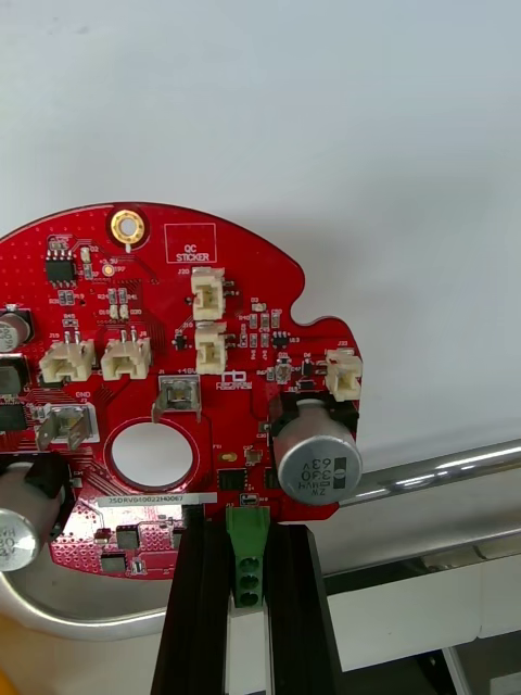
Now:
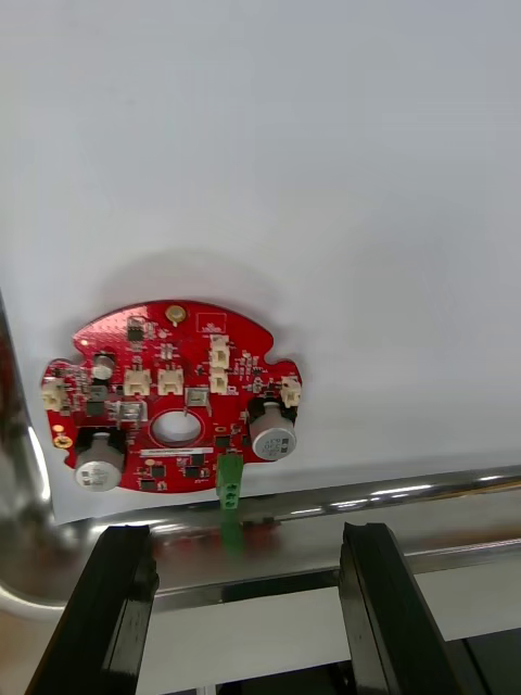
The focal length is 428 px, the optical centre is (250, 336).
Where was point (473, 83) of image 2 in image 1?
out of view
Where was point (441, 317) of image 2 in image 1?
[504, 244]
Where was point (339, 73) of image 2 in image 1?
out of view
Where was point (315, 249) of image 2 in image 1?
[335, 179]
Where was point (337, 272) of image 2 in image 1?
[366, 204]
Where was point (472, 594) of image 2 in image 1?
out of view
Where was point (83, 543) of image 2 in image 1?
hidden
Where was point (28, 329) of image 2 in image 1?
hidden
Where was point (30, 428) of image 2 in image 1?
hidden
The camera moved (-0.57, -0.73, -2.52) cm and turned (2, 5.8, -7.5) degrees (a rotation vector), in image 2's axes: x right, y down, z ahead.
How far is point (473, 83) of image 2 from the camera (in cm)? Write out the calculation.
Same point in image 1: out of view, so can't triangulate
Depth ≈ 14.1 cm
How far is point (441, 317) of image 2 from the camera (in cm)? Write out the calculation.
Same point in image 1: (504, 244)
Lens distortion: small
Corrected for the turn = (504, 244) rotated by (-2, -5.8, 7.5) degrees = (456, 293)
Parallax in y = 293 - 317 = -24 px
Pixels from centre = 293 - 336 = -43 px
Depth = (focal length * move down - pixels from centre * move ahead) / parallax = (428 * (-0.73) - (-43) * (-2.52)) / (-24) = (-312.44 - 108.36) / (-24) = -420.8 / (-24) = 17.5 cm
